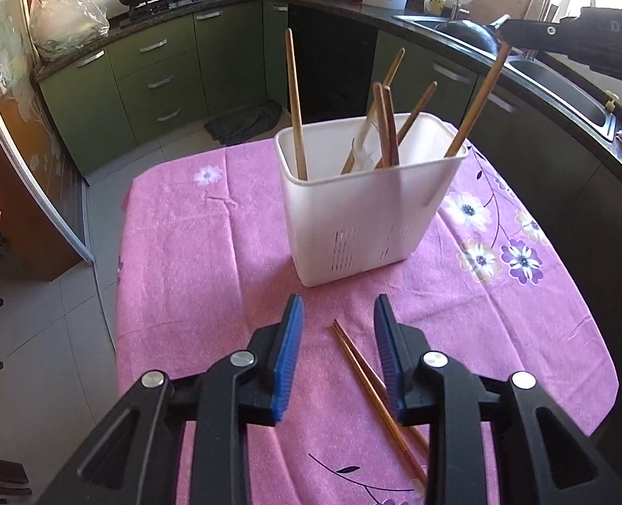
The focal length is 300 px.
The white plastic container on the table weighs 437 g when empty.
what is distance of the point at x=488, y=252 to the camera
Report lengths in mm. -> 333 millimetres
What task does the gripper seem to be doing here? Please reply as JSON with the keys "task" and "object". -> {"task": "picking up sticks from the table, perhaps to put them in the white container", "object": "wooden sticks"}
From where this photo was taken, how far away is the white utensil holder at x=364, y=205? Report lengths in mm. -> 211 millimetres
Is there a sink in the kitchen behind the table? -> Yes, there is a metal sink set into the counter at the upper right.
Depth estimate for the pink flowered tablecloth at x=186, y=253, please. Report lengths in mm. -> 333 millimetres
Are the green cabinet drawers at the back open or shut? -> The green drawers are shut.
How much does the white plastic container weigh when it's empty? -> The white plastic container weighs 437 g when empty.
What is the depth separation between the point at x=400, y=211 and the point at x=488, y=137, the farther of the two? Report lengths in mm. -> 441 millimetres
